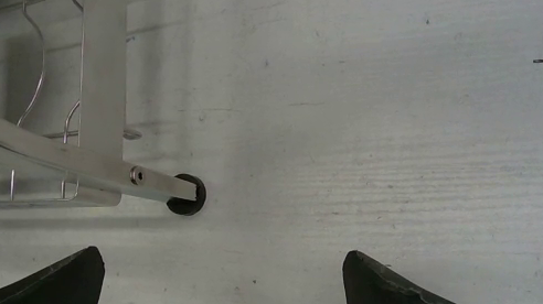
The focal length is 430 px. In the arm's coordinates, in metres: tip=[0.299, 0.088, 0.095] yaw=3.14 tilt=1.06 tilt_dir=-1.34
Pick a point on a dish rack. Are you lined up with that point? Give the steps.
Dish rack: pixel (12, 154)
Going straight down, the gripper lands at: (289, 264)
Gap right in the picture ≈ -0.050 m
Gap up in the picture ≈ 0.032 m
Picture right, in the arm's axes = (cos(yaw), sin(yaw)) = (cos(3.14), sin(3.14)) = (-1.000, 0.002)
Picture up, in the arm's axes = (-sin(yaw), cos(yaw)) = (-0.002, -1.000)
Move = gap right × picture right + gap up × picture up = -0.050 × (-1.000, 0.002) + 0.032 × (-0.002, -1.000) = (0.050, -0.032) m
Target = tip + move = (0.299, 0.088) + (0.050, -0.032) = (0.349, 0.056) m
Length of the move = √(0.050² + (-0.032)²) = 0.059 m
Lined up (within 0.02 m)? 0.059 ≥ 0.02, so no
